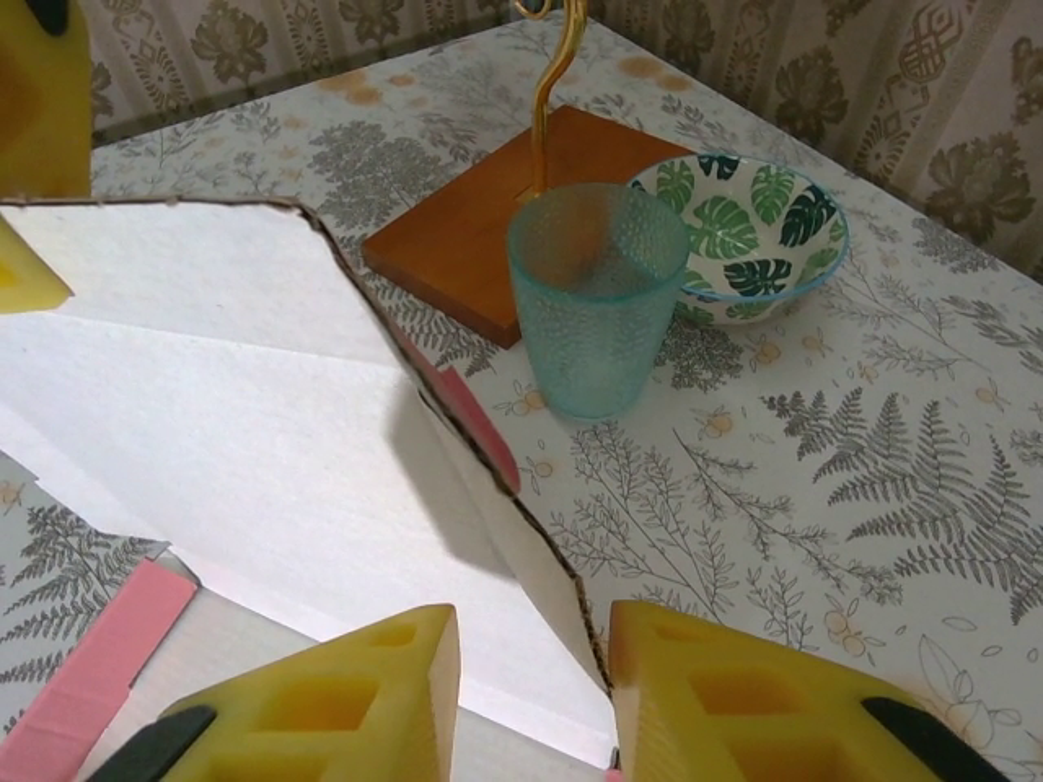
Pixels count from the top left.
Prompt: If something struck the leaf-patterned bowl near <766, 228> on its left as seen in the photo, would the leaf-patterned bowl near <766, 228> move toward the edge or the middle of the frame?
Response: The edge

Prompt: After turning this image 90 degrees to the right, is the leaf-patterned bowl near <766, 228> in the bottom or top half?
Response: Bottom

